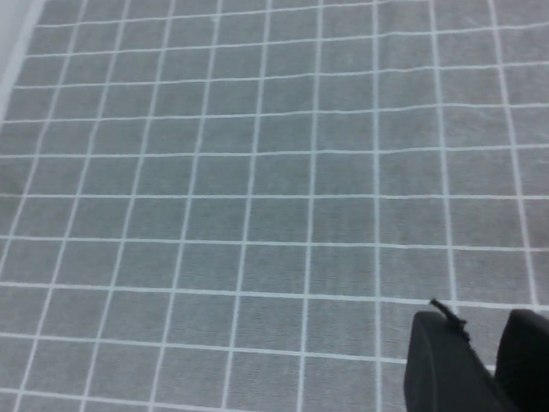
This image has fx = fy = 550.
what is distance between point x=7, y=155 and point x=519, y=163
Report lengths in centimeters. ~40.9 cm
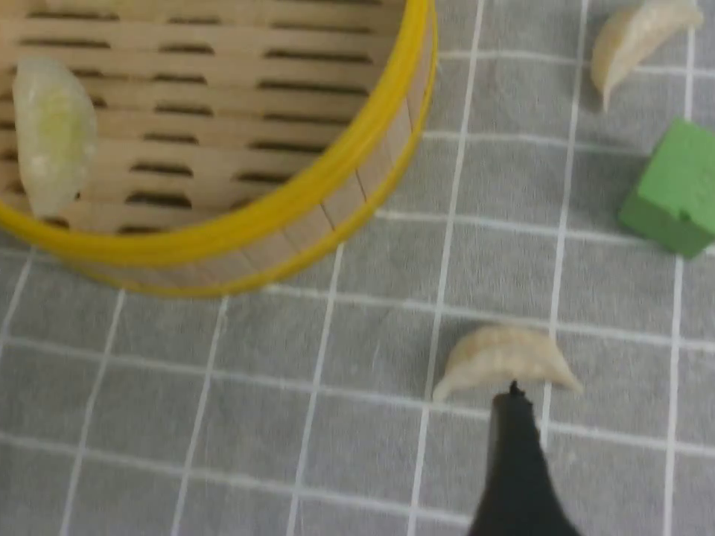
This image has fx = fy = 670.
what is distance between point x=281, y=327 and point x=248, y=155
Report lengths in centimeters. ~7.6 cm
